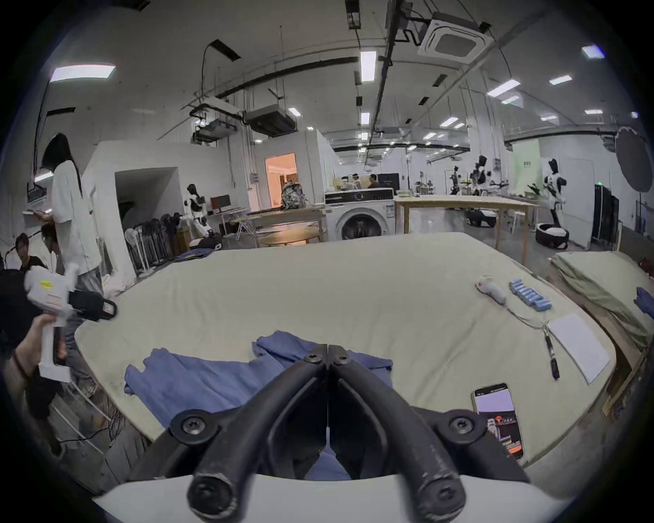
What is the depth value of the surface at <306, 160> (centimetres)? 609.3 centimetres, roughly.
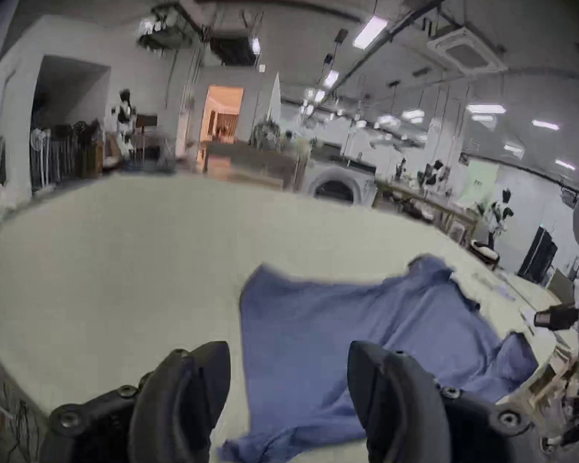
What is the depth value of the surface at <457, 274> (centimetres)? 63.2 centimetres, roughly.
